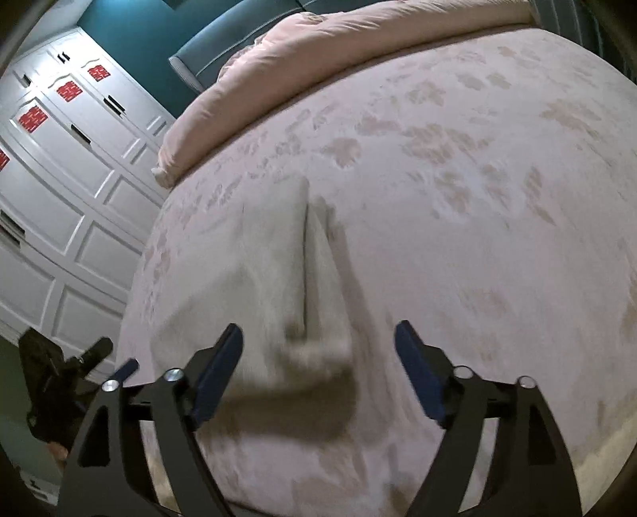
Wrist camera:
The scene depth at the point at (243, 137) is 67 centimeters.
The point at (372, 466) is at a depth of 14 centimeters.
The point at (181, 405) has a depth from the camera of 6 centimeters.
